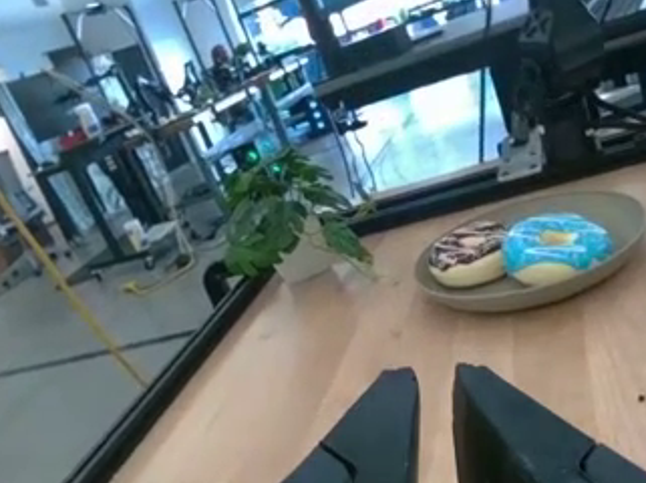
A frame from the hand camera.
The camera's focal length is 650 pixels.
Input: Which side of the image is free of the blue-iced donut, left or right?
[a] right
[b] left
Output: [b] left
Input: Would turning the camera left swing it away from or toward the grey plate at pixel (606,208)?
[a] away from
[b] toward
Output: [a] away from
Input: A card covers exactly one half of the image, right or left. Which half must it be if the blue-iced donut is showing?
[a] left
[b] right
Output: [a] left
